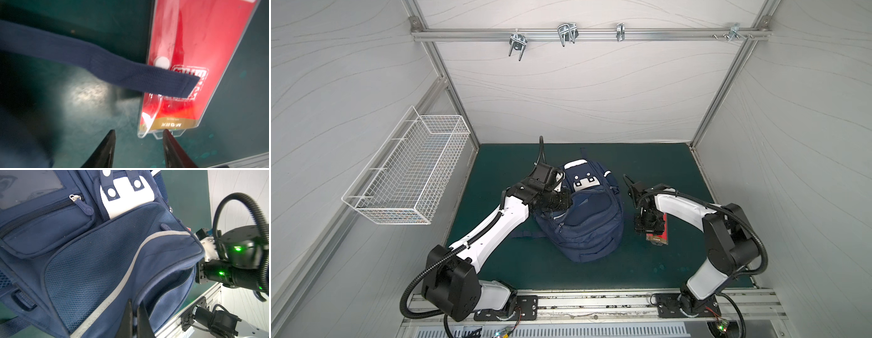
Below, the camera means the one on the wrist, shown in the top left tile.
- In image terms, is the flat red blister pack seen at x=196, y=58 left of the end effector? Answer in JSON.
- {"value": false}
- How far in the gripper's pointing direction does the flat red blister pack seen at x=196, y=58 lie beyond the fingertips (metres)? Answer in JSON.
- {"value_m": 0.022}
